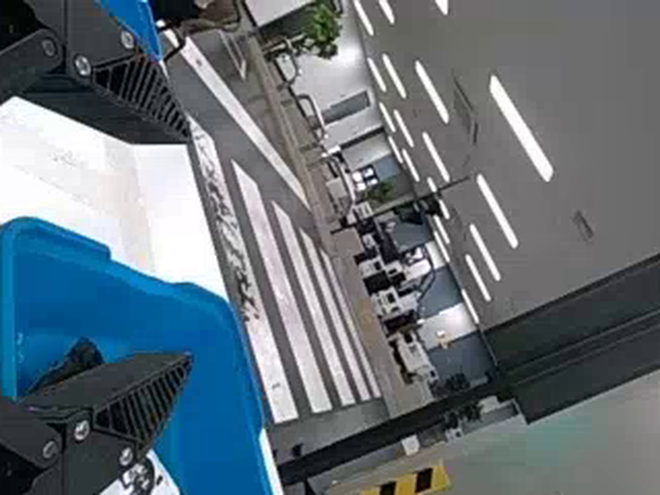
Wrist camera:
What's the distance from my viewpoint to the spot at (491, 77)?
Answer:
472.1 cm
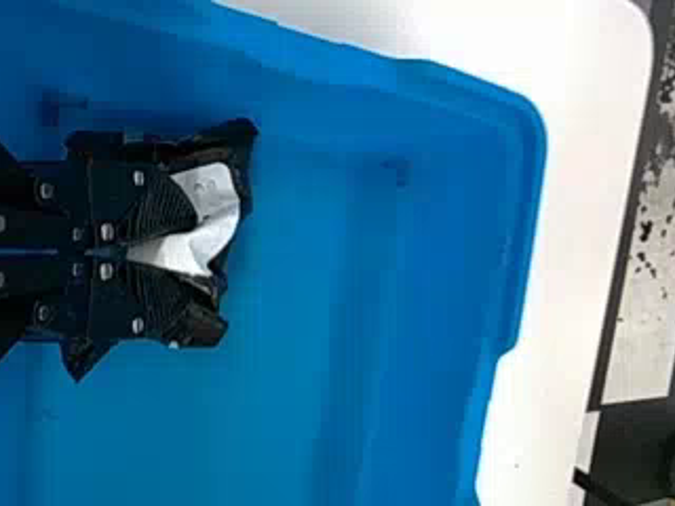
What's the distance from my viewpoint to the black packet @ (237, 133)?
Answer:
19.5 cm
